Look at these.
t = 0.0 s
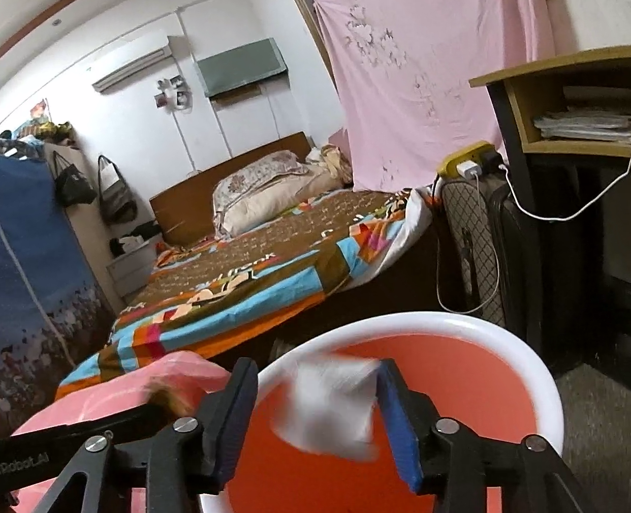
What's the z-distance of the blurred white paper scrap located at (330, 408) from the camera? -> Approx. 10.6 centimetres
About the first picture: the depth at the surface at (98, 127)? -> Approx. 215.7 centimetres
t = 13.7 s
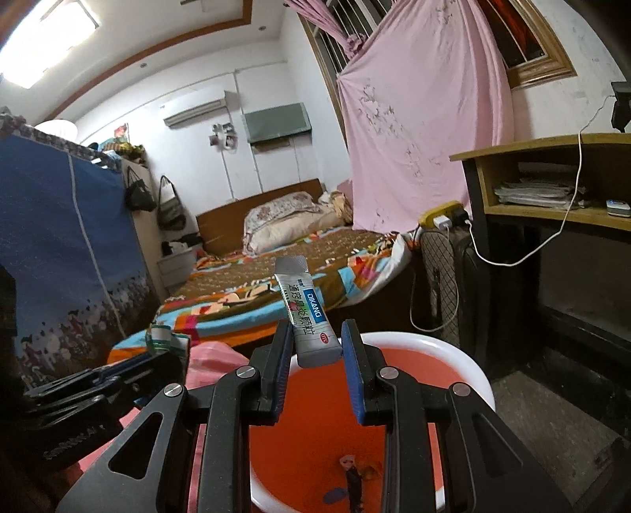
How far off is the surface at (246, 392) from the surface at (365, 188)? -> Approx. 177.4 centimetres
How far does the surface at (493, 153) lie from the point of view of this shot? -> Approx. 35.4 centimetres
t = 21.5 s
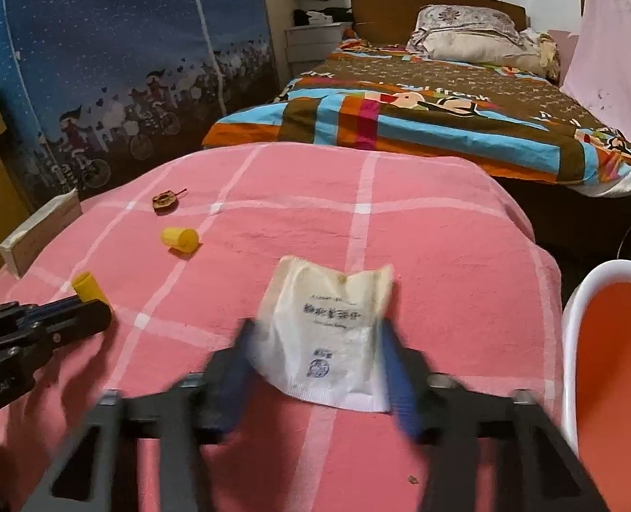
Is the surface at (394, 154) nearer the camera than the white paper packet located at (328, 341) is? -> No
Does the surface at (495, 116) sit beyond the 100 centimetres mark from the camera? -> No
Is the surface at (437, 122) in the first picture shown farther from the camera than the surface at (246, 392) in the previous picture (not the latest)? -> Yes
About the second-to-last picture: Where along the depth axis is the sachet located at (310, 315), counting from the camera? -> Approx. 12.7 centimetres
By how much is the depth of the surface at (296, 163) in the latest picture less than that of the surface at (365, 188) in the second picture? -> 146.4 centimetres
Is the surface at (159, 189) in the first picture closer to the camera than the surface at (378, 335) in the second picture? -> No
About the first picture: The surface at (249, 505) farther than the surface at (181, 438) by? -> Approx. 11.9 centimetres
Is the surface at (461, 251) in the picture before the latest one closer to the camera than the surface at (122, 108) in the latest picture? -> Yes
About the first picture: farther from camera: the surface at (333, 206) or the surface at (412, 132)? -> The surface at (333, 206)
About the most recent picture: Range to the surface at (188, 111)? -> Approx. 96.6 centimetres
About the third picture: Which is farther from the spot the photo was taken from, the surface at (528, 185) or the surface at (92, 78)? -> The surface at (92, 78)
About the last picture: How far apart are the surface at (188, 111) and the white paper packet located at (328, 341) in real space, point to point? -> Approx. 115.5 centimetres
